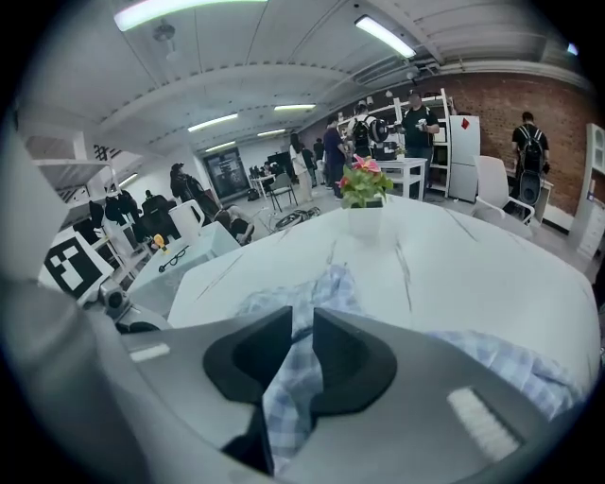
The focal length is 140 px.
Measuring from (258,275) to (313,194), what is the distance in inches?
152.99

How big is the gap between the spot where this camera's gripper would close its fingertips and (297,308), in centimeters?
6.9

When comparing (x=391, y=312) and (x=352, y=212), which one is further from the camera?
(x=352, y=212)

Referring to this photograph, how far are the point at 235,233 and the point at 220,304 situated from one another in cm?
168.7

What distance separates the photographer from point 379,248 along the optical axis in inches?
9.78

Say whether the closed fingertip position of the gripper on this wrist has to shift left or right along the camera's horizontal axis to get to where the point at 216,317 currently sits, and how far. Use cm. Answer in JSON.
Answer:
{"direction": "left", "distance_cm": 12.9}

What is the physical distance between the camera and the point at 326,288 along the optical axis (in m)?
0.185

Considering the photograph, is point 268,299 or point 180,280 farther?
point 180,280

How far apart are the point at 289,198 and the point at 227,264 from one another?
3.619 metres

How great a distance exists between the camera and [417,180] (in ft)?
4.673

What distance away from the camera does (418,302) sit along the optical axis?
14.3 cm

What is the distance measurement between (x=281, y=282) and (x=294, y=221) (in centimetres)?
205.2

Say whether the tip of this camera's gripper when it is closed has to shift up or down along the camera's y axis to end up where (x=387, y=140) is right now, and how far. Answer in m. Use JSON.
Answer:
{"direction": "up", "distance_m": 1.170}

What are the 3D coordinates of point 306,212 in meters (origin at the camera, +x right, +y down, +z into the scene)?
(0.007, -0.441, 2.414)

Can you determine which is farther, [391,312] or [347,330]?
[391,312]

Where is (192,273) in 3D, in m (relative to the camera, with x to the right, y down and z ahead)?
(-0.283, 0.089, 0.293)

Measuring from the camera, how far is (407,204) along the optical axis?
1.243ft

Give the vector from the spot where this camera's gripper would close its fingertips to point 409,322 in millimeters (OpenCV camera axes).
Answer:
(122, 42, 17)

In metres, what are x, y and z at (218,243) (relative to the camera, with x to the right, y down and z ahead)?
(-0.547, 0.035, 0.807)

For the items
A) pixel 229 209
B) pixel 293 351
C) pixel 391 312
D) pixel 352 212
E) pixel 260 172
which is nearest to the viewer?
pixel 293 351

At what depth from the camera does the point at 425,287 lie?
0.154 meters

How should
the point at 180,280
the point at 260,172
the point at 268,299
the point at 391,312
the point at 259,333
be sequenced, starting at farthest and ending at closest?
the point at 260,172
the point at 180,280
the point at 268,299
the point at 391,312
the point at 259,333

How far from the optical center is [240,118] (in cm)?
349.0

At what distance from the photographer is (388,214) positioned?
0.355 metres

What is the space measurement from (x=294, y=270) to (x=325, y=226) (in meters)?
0.170

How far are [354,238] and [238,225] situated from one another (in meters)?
1.728

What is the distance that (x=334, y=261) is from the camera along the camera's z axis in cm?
24.5
